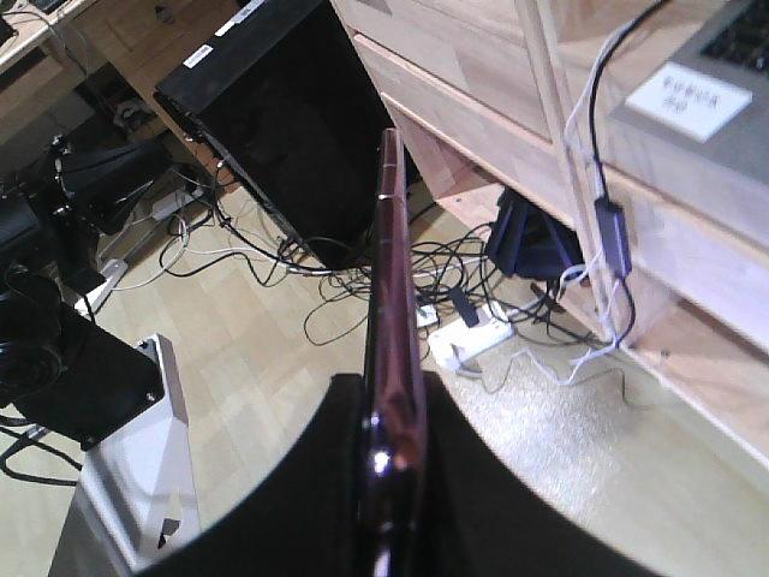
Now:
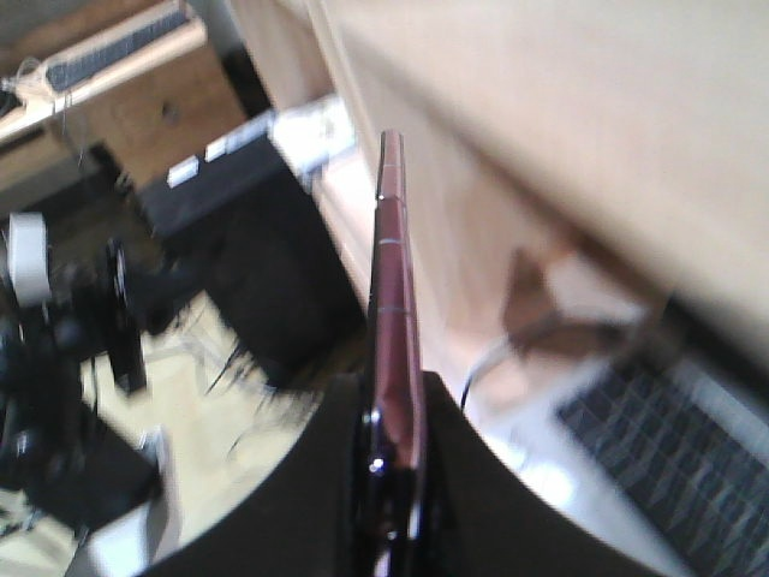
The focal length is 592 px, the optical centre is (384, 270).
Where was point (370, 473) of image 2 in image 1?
on the gripper
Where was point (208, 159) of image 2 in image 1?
[219, 34]
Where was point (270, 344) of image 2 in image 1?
[321, 218]
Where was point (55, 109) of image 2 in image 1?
[50, 24]
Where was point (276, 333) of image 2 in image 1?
[325, 205]
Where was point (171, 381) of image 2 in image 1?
[229, 280]
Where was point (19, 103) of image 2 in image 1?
[11, 34]
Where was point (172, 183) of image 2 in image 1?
[190, 63]
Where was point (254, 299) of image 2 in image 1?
[298, 171]
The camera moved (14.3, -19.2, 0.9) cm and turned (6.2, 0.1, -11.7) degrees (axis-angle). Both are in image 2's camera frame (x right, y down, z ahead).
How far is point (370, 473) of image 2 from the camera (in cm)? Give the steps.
In image 1: it moves with the camera, so can't triangulate
Depth ~ 8.2 cm
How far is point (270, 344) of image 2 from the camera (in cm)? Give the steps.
In image 1: (321, 218)
Lens distortion: small
Corrected for the turn = (321, 218) rotated by (-6.2, -0.1, 11.7) degrees = (326, 270)
Shift in y = 270 - 344 = -74 px
Pixels from centre = 270 - 270 = 0 px
Depth = (focal length * move down - pixels from centre * move ahead) / shift = (592 * (-19.2) - 0 * 0.9) / (-74) = (-11366.4 - 0) / (-74) = -11366.4 / (-74) = 153.6 cm
